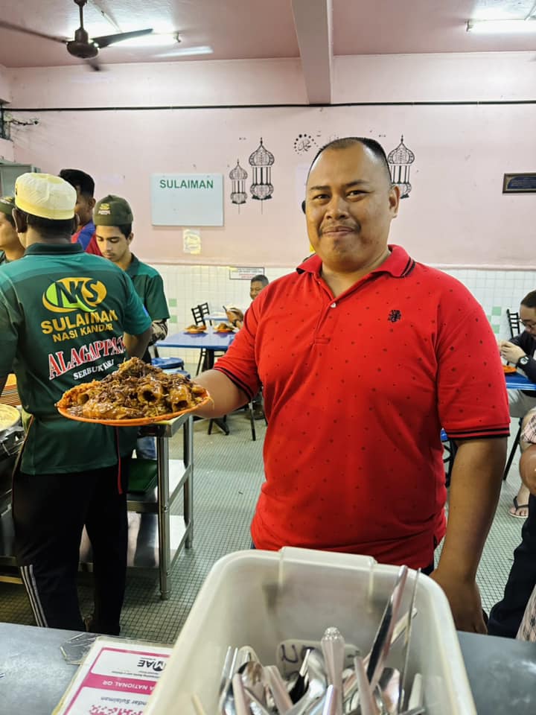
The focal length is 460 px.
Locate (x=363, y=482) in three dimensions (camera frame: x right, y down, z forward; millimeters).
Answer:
(214, 280, 1032)

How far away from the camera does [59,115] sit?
20.8ft

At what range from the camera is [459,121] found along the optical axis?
5.70 metres

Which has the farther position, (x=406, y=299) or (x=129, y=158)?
(x=129, y=158)

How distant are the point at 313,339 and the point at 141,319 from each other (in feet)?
3.56

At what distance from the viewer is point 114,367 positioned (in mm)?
1779

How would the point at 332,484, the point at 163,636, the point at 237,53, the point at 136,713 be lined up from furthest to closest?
the point at 237,53 → the point at 163,636 → the point at 332,484 → the point at 136,713

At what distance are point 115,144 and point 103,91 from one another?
680 millimetres

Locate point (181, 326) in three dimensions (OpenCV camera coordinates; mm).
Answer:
(-1239, -441, 6598)

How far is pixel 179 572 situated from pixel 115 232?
6.56 feet

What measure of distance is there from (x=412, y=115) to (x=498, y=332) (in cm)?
295

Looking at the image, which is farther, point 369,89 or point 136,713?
point 369,89

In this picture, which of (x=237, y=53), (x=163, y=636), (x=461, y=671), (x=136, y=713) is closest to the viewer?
(x=461, y=671)

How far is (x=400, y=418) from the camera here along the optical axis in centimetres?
101

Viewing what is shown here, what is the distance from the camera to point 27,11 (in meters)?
4.71

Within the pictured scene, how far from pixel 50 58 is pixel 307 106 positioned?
338cm

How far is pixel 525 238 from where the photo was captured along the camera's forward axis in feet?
19.2

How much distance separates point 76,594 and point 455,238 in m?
5.77

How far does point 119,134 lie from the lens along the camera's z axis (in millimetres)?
6262

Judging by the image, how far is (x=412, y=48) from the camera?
17.9ft

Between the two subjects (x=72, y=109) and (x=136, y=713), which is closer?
(x=136, y=713)

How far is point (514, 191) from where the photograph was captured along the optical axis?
5758 millimetres

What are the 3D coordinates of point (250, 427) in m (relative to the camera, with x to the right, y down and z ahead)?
(-0.17, 0.67, 4.48)
